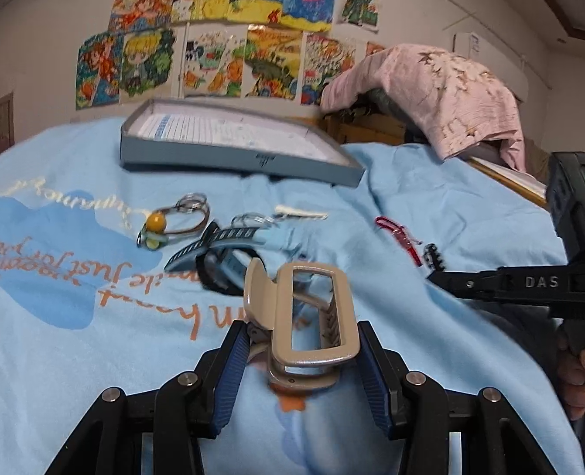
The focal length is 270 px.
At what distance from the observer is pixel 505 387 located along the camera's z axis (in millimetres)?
90

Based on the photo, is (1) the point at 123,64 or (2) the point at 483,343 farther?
(1) the point at 123,64

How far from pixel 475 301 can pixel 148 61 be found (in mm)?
1344

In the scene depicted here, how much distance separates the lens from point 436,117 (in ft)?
1.716

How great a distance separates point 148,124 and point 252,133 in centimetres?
19.1

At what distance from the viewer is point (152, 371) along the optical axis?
9.8 cm

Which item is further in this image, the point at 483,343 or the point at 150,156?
the point at 150,156

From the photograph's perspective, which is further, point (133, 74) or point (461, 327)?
point (133, 74)

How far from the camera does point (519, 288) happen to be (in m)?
0.110

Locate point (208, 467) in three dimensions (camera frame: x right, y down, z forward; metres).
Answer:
(-0.032, 0.083, 0.068)

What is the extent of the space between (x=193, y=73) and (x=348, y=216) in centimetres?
110.7

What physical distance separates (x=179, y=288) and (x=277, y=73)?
1210 millimetres

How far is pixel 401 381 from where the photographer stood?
7.1 cm

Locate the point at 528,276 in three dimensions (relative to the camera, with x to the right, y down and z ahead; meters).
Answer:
(0.133, 0.019, 0.107)

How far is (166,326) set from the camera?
0.123 metres

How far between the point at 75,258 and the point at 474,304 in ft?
0.974

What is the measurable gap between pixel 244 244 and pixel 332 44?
1318 mm

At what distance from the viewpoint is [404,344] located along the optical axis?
5.12 inches

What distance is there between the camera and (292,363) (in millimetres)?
91

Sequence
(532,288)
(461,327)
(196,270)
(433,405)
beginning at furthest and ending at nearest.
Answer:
1. (196,270)
2. (461,327)
3. (532,288)
4. (433,405)

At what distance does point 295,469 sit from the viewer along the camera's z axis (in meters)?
0.073

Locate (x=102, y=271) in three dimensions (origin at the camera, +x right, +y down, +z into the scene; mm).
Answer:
(-132, 21, 152)

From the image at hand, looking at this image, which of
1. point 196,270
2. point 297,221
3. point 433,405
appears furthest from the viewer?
point 297,221
